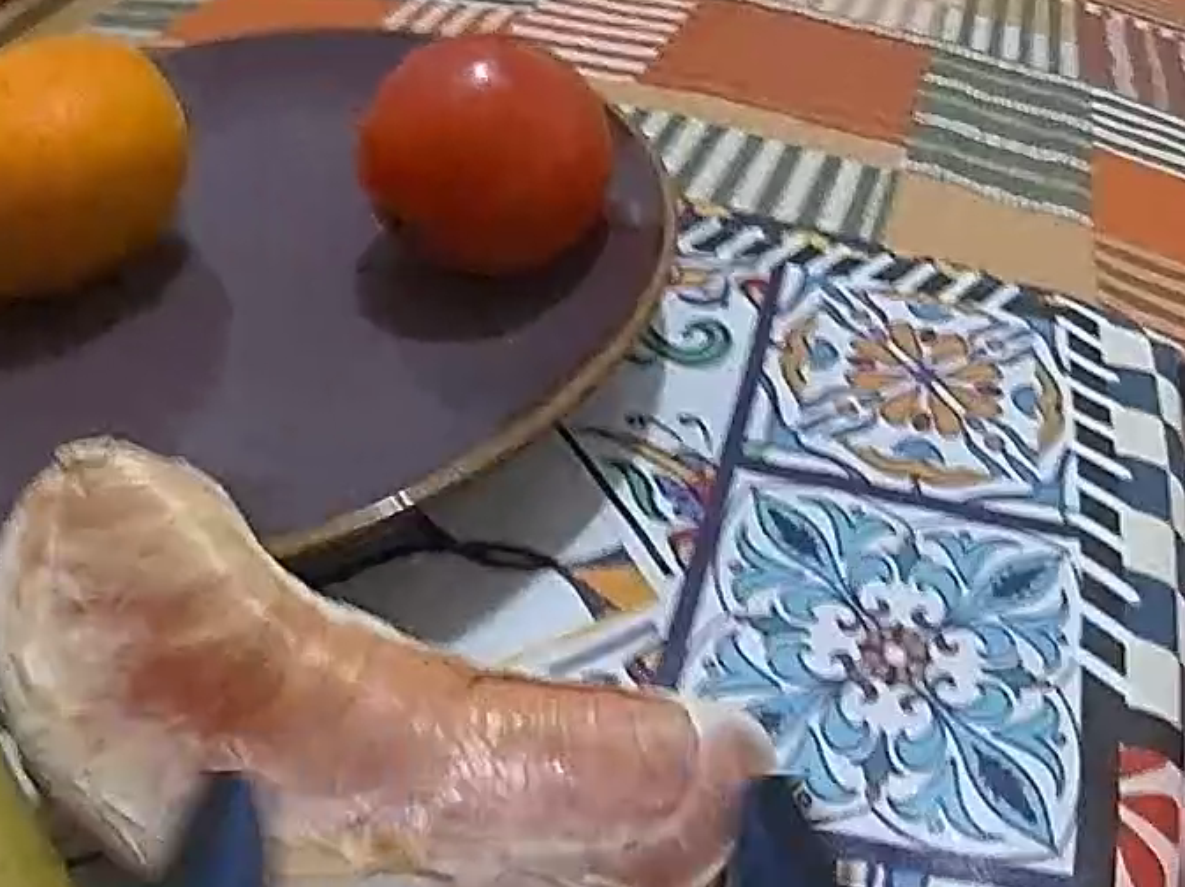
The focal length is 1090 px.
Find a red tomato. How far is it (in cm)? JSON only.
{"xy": [479, 146], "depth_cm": 18.4}
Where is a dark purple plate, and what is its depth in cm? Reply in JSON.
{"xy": [273, 344], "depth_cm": 20.7}
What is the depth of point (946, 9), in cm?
75.7
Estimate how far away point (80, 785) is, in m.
0.123
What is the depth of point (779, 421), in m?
0.200
